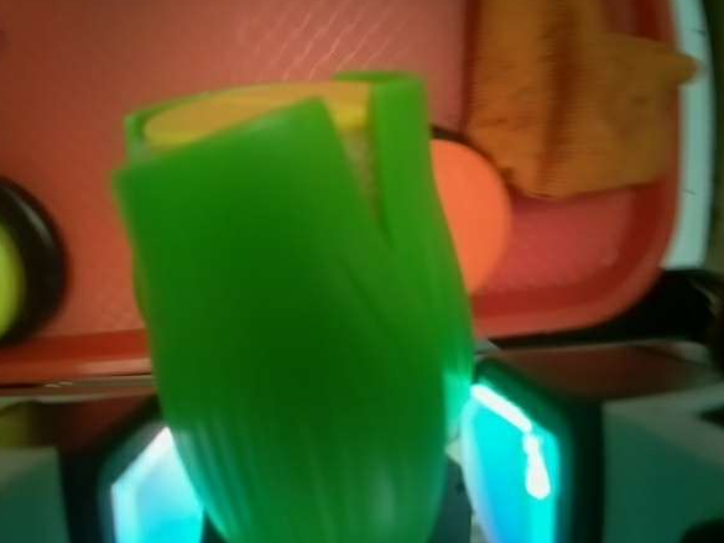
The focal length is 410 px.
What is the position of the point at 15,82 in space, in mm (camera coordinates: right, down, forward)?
(-153, -85, 157)

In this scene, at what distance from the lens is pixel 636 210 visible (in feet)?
0.688

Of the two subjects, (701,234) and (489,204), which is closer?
(489,204)

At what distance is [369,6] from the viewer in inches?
6.78

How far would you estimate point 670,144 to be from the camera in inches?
7.09

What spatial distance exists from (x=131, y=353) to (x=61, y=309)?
42 mm

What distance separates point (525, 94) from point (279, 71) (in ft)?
0.345

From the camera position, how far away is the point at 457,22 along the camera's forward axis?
0.178m

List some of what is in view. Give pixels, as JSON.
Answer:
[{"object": "toy corn", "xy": [306, 344]}]

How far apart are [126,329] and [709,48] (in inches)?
13.02

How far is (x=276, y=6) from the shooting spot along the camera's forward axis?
167 mm

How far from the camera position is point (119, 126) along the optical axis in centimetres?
16.9

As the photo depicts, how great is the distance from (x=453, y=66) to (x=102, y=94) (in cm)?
15.6

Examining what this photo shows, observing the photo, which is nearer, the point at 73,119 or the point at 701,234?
the point at 73,119

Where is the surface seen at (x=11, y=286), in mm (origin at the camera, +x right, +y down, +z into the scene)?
(-147, 6, 153)

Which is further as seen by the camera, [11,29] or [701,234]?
[701,234]

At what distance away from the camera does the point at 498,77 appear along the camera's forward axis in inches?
6.78

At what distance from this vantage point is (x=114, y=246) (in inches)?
7.12
